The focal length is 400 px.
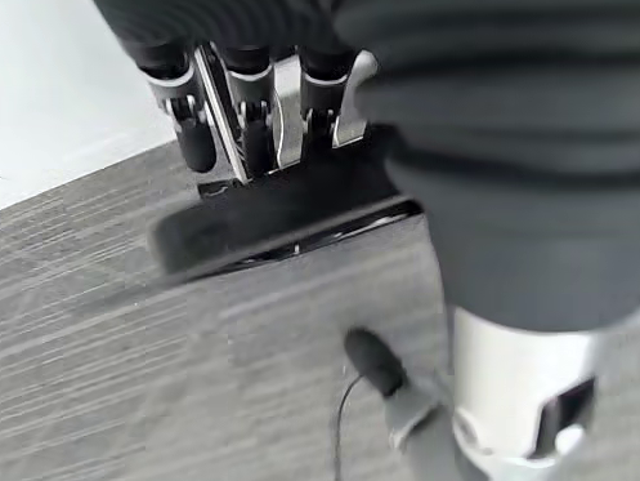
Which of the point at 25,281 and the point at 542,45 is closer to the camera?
the point at 542,45

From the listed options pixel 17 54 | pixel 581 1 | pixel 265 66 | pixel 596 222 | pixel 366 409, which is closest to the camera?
pixel 581 1

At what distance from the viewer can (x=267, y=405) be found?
29.27 inches

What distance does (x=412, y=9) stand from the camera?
0.08m

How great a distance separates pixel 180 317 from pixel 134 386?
167 mm

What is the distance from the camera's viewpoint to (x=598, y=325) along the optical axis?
11.8cm

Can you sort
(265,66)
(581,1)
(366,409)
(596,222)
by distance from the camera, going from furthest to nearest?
1. (366,409)
2. (265,66)
3. (596,222)
4. (581,1)

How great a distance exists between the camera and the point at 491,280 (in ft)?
0.38

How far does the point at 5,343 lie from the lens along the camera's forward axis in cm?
79.1

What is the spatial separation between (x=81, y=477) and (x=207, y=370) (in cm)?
34.8

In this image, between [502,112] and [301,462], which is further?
[301,462]

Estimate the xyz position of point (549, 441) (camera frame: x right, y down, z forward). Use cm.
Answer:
(8.5, 7.5, 14.9)

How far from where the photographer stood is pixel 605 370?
0.69m

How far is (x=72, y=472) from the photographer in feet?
2.57

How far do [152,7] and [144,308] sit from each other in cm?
77.5

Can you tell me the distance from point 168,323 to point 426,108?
2.498 ft

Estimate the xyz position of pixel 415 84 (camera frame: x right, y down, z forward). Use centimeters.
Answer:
(2.0, -3.4, 9.0)

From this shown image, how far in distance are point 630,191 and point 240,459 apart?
32.31 inches

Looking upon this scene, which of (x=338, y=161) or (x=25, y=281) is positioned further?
(x=25, y=281)

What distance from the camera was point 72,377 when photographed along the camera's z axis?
0.78 metres

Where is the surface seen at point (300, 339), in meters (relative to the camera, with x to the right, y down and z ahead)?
(-0.040, 0.184, 0.734)

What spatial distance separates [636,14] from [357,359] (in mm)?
646

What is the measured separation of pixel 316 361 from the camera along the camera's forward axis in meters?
0.73
